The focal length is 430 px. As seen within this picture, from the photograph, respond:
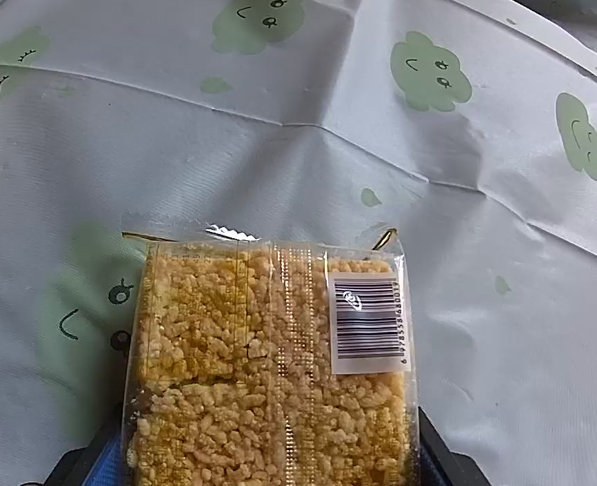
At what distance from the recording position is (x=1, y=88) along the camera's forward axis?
150mm

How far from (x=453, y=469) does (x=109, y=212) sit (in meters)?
0.125

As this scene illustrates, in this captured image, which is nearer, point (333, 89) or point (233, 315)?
point (233, 315)

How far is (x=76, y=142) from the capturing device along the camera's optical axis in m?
0.141

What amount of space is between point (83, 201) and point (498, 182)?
0.160 metres

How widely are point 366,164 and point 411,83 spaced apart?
61 millimetres

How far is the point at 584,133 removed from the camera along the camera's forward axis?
0.651ft

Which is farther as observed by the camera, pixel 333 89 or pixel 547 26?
pixel 547 26

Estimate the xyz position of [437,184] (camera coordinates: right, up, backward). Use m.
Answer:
(0.054, 0.023, -0.157)

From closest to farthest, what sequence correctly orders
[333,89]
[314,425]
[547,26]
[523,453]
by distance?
[314,425] < [523,453] < [333,89] < [547,26]

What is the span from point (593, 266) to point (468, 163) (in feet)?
0.239

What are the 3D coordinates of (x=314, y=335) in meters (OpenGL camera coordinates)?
(0.004, -0.022, -0.098)

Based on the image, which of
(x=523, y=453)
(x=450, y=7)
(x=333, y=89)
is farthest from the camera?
(x=450, y=7)

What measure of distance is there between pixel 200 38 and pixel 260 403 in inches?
6.41

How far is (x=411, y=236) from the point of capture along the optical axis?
0.144m

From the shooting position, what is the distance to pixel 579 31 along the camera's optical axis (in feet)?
1.687

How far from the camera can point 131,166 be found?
14.0 cm

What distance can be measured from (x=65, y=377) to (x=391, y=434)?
9.0 centimetres

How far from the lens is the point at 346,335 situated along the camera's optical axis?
98 millimetres

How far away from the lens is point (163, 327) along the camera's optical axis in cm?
9.6

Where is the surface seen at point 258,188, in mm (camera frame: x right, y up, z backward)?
(-13, 18, -142)

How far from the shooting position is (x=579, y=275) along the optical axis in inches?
5.96

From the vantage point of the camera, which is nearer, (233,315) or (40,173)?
(233,315)
